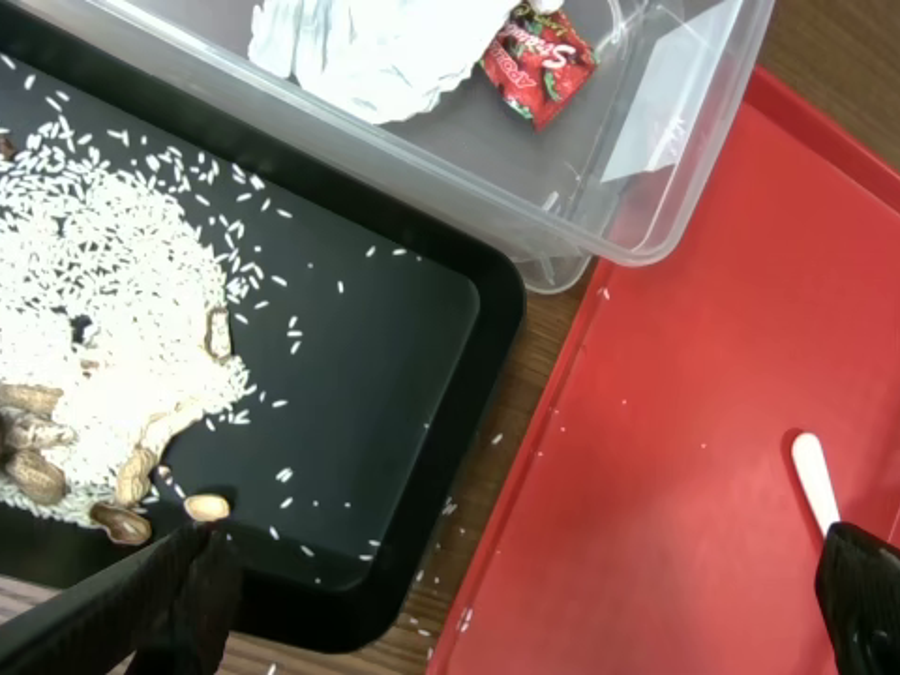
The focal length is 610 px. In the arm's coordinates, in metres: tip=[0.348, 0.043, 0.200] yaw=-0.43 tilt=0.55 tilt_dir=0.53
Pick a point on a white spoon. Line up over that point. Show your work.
White spoon: pixel (809, 449)
Spot straight below the gripper: (382, 402)
Offset right in the image ~ 0.257 m
Offset up in the image ~ -0.036 m
Image right, in the arm's axes = (cos(yaw), sin(yaw)) = (cos(-0.43), sin(-0.43)) = (0.909, -0.417)
Image up, in the arm's axes = (-sin(yaw), cos(yaw)) = (0.417, 0.909)
Move = offset right * image right + offset up * image up = 0.257 * (0.909, -0.417) + (-0.036) * (0.417, 0.909) = (0.219, -0.140) m
New position = tip + move = (0.348, 0.043) + (0.219, -0.140) = (0.567, -0.097) m
Length of the move = sqrt(0.219**2 + (-0.140)**2) = 0.260 m
Already lined up (within 0.02 m)? 0.260 >= 0.02, so no
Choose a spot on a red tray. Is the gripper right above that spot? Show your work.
Red tray: pixel (812, 319)
Spot straight below the gripper: (382, 402)
Offset right in the image ~ 0.265 m
Offset up in the image ~ 0.044 m
Image right, in the arm's axes = (cos(yaw), sin(yaw)) = (cos(-0.43), sin(-0.43)) = (0.909, -0.417)
Image up, in the arm's axes = (-sin(yaw), cos(yaw)) = (0.417, 0.909)
Move = offset right * image right + offset up * image up = 0.265 * (0.909, -0.417) + 0.044 * (0.417, 0.909) = (0.259, -0.071) m
New position = tip + move = (0.348, 0.043) + (0.259, -0.071) = (0.607, -0.028) m
Length of the move = sqrt(0.259**2 + (-0.071)**2) = 0.269 m
Lined up (within 0.02 m)? 0.269 >= 0.02, so no
